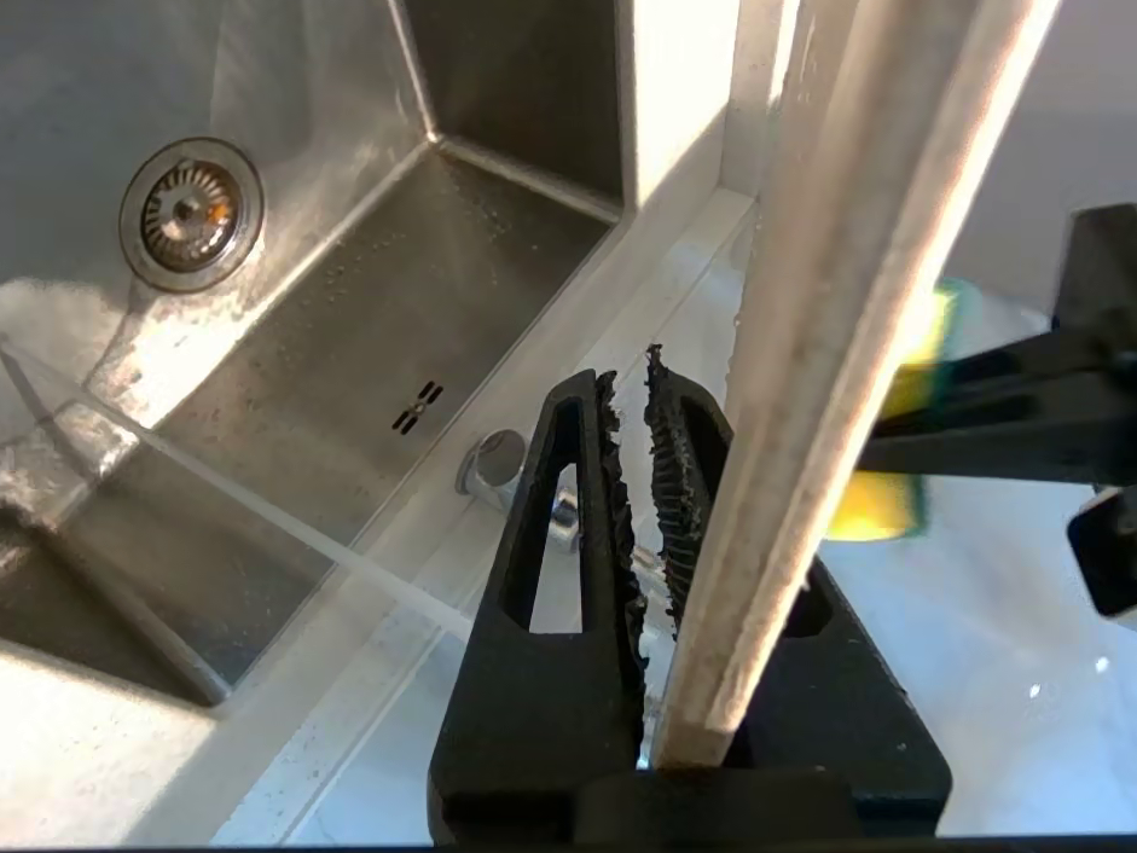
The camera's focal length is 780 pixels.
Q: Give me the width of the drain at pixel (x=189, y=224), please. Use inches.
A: around 4.5 in
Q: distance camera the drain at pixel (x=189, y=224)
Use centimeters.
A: around 56.6 cm
